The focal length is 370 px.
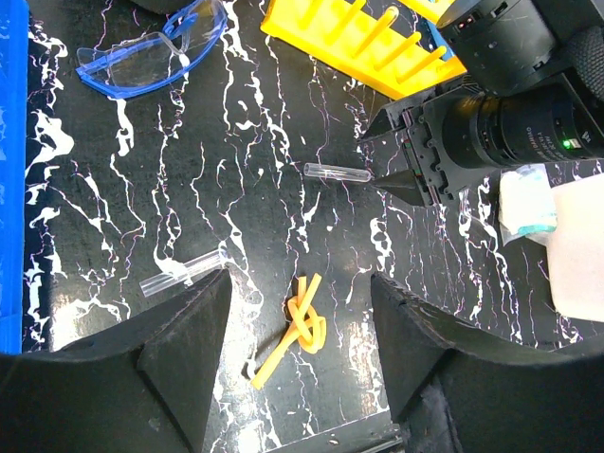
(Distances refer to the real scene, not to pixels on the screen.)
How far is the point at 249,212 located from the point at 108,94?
0.514 feet

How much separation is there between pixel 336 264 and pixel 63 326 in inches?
9.57

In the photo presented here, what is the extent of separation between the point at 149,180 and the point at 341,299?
21.6 centimetres

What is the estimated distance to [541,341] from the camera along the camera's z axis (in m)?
0.49

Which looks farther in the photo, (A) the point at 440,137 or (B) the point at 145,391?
(A) the point at 440,137

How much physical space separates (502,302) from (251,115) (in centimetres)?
38.3

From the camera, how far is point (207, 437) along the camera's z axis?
1.019 feet

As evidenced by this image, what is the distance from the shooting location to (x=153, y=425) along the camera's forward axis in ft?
0.24

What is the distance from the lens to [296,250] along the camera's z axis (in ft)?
1.20

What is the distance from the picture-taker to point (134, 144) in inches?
12.54

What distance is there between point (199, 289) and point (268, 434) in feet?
0.90

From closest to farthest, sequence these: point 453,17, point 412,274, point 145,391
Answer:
point 145,391 → point 453,17 → point 412,274

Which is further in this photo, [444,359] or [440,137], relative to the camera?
[440,137]

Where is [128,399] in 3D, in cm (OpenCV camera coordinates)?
(-3.0, 3.0, 6.4)

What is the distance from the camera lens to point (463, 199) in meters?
0.46

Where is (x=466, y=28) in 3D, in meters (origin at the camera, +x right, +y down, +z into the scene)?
(0.085, -0.103, 0.191)

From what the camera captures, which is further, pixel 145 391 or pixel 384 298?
pixel 384 298

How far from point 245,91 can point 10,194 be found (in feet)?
0.71

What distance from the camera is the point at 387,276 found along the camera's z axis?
402mm

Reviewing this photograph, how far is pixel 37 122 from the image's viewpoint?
11.50 inches

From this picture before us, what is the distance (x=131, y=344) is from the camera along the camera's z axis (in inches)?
2.91

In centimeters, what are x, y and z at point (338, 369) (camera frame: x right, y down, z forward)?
(3.6, 14.2, 36.7)

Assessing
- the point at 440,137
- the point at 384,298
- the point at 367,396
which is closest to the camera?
the point at 384,298
